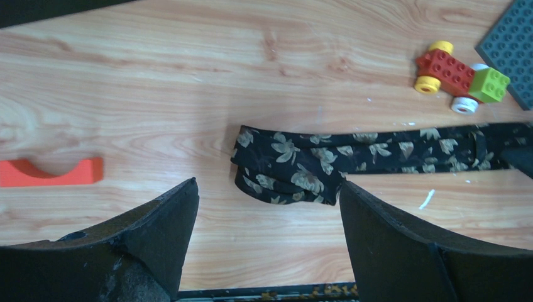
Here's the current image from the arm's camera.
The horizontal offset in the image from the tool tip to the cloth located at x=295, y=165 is 2.8 centimetres to the right.
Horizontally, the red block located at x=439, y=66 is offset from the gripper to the right.
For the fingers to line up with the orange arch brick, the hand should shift 22.6 centimetres to the left.
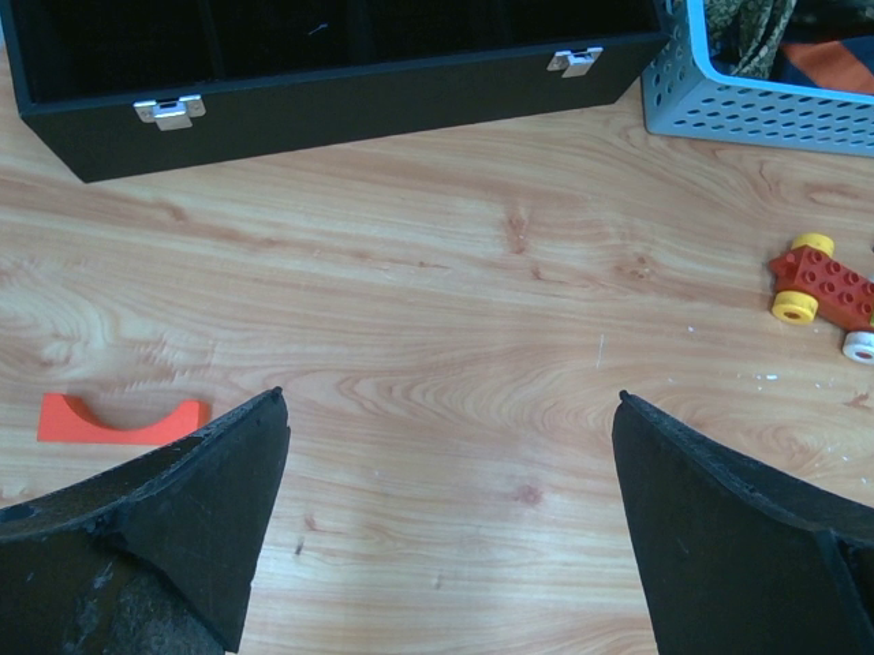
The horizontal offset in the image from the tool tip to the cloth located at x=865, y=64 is 25.7 centimetres to the right.
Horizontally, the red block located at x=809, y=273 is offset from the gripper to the right.
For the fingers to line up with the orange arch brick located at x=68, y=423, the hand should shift 19.4 centimetres to the left.
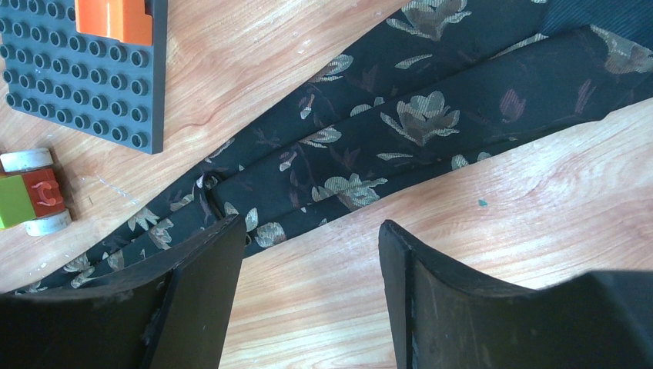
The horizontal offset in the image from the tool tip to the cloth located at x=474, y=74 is 6.8 centimetres to the right.
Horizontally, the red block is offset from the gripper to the left.
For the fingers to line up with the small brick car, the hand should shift 19.6 centimetres to the left.
